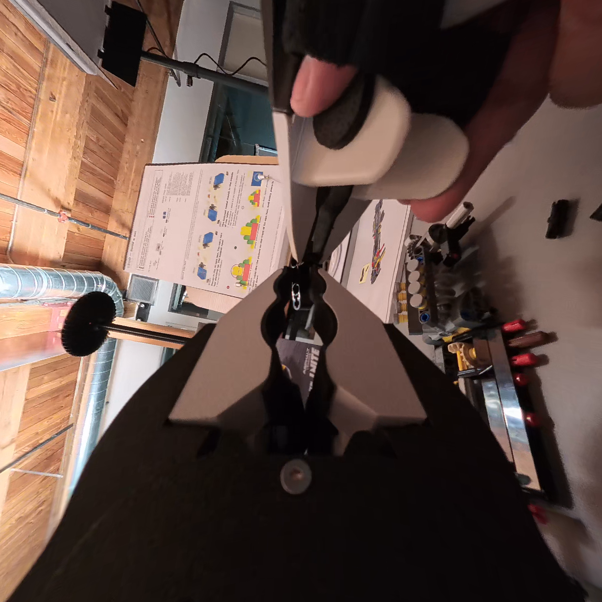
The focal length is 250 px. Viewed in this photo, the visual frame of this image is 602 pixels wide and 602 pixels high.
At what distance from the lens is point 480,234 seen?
159 millimetres

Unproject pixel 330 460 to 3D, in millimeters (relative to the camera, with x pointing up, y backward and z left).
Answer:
(-33, -52, -6)

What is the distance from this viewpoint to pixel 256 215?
529 mm

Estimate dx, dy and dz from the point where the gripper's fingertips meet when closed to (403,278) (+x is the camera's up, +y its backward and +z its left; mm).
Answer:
(8, -99, -103)

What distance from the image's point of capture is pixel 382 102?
74 mm

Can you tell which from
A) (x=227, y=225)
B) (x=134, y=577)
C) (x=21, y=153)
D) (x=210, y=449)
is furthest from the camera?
(x=21, y=153)

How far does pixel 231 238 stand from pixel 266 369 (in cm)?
51.4

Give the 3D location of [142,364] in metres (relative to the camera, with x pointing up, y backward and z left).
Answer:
(-0.952, -3.786, 2.381)

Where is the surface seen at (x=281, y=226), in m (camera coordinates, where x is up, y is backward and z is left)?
(0.150, -0.507, 0.040)

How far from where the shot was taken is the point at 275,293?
4.45 inches

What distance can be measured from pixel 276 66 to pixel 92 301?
6.287 ft

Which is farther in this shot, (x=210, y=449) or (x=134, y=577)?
(x=210, y=449)

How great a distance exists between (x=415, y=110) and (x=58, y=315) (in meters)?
3.414

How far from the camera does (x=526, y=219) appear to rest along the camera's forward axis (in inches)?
5.06

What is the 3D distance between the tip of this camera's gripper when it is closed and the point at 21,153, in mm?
3726

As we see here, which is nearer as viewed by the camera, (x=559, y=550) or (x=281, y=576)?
(x=281, y=576)

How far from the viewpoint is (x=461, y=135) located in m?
0.083

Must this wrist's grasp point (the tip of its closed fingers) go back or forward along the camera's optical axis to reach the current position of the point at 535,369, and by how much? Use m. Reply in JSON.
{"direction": "back", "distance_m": 0.043}

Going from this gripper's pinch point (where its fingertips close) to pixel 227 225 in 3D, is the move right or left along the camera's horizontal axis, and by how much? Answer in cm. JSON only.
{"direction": "left", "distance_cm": 16.1}

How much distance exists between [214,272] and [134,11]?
676 mm

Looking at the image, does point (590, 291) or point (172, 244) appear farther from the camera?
point (172, 244)

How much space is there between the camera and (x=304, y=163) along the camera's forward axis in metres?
0.103

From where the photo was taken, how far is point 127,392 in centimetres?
377.8

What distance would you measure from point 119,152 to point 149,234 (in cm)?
414.2

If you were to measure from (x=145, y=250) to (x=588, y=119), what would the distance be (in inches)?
29.32

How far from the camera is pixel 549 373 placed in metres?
0.104

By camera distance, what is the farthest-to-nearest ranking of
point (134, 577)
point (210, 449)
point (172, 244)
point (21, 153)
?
point (21, 153) > point (172, 244) > point (210, 449) > point (134, 577)
